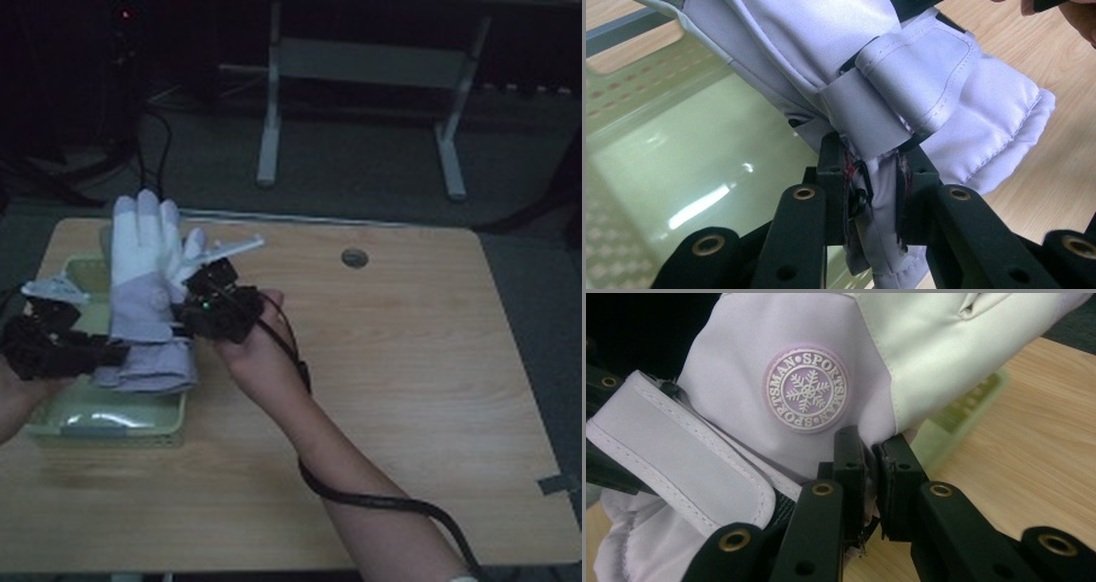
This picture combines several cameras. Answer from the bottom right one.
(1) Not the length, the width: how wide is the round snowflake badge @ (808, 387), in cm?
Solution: 2.9 cm.
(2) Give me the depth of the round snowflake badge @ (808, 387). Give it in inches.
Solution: 3.6 in.
